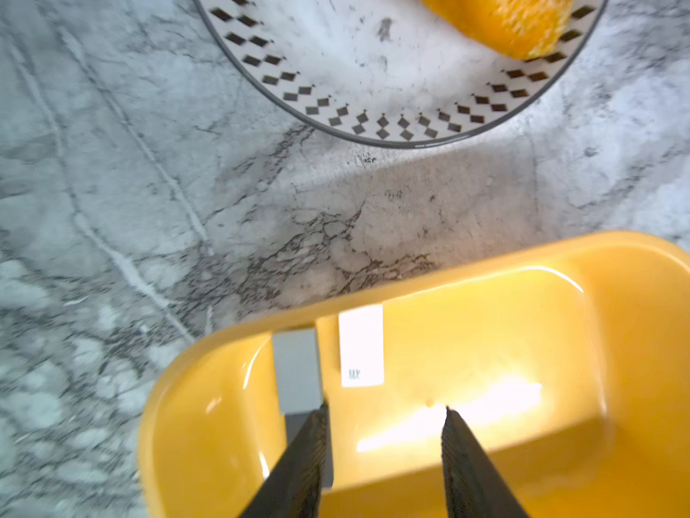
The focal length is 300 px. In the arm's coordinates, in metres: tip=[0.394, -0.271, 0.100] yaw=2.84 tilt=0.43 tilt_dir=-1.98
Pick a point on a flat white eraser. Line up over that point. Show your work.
Flat white eraser: pixel (360, 343)
Spot straight below the gripper: (371, 346)
Error right in the image ≈ -0.007 m
Error up in the image ≈ 0.001 m
Image right, in the arm's axes = (cos(yaw), sin(yaw)) = (cos(2.84), sin(2.84)) = (-0.955, 0.297)
Image up, in the arm's axes = (-sin(yaw), cos(yaw)) = (-0.297, -0.955)
Move = error right * image right + error up * image up = -0.007 * (-0.955, 0.297) + 0.001 * (-0.297, -0.955) = (0.006, -0.003) m
New position = tip + move = (0.394, -0.271) + (0.006, -0.003) = (0.400, -0.274) m
Length of the move = sqrt(0.006^2 + (-0.003)^2) = 0.007 m
Already lined up (within 0.02 m)? 0.007 < 0.02, so yes
